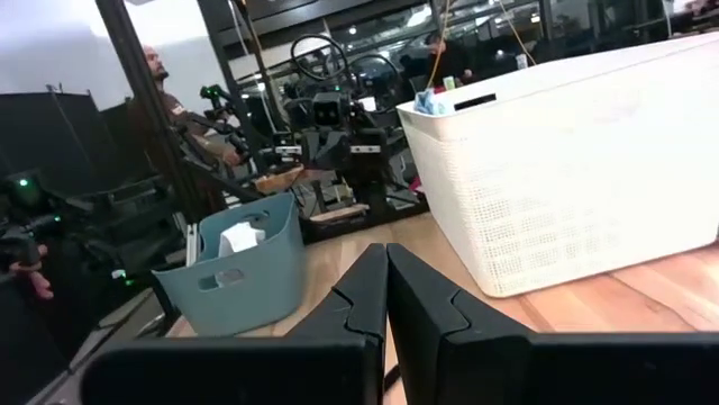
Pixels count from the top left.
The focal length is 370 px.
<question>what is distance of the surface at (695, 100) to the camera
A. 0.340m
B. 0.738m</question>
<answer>A</answer>
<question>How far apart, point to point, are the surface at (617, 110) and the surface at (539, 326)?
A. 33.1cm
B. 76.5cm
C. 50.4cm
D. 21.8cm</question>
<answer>D</answer>
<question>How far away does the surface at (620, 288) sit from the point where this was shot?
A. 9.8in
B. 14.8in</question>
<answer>B</answer>
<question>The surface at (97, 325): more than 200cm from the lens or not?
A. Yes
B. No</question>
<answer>A</answer>
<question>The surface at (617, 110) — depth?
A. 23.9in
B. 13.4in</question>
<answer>B</answer>
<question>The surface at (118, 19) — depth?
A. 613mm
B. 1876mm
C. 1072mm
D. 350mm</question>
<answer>A</answer>
